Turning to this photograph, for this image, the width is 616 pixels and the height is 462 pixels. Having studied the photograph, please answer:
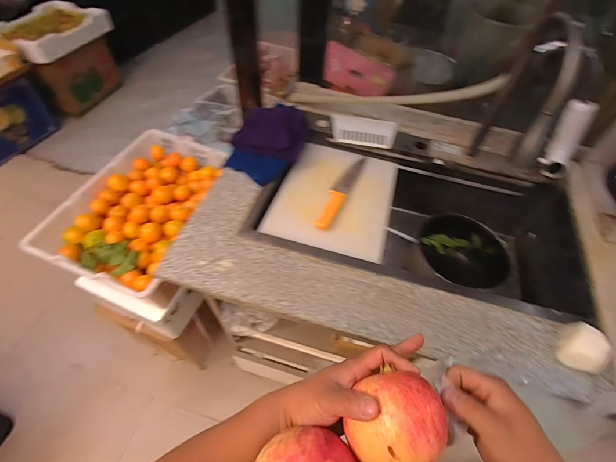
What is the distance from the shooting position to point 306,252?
0.70m

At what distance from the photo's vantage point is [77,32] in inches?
72.22

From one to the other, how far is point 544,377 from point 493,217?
2.394 ft

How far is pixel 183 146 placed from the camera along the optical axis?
3.495ft

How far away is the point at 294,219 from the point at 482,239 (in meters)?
0.53

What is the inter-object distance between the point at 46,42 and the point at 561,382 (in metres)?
2.47

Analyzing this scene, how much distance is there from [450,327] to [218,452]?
45.8 centimetres

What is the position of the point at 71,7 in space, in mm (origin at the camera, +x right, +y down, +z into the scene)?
(-1341, -1278, 1885)

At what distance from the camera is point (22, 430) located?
134.5 centimetres

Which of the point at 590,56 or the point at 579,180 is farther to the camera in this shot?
the point at 579,180

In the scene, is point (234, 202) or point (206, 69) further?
point (206, 69)

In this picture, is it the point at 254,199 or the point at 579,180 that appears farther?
the point at 579,180

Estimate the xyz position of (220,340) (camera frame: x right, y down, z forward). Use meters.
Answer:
(-0.365, 0.465, 1.430)

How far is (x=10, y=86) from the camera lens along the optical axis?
1.69 m

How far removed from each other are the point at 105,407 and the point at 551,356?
162.9cm

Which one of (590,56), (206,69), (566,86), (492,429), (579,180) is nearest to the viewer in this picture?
(492,429)

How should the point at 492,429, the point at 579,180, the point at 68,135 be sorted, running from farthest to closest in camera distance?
the point at 68,135, the point at 579,180, the point at 492,429

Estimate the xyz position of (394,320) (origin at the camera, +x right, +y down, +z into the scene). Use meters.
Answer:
(0.165, 0.168, 0.613)

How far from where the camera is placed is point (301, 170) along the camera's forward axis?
0.87 meters

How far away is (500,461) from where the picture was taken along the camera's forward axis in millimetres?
269

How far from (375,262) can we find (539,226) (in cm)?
60.7

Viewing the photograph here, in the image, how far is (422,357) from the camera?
0.58 m

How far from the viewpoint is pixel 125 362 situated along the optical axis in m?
1.52
